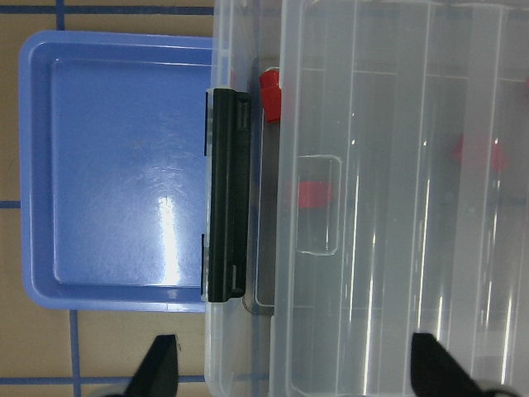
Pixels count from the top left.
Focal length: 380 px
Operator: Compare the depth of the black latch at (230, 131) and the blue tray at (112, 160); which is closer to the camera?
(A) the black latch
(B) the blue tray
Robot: A
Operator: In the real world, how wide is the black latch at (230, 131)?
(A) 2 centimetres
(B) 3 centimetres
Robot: B
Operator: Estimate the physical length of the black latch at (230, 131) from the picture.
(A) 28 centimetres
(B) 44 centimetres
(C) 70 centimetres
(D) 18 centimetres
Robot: D
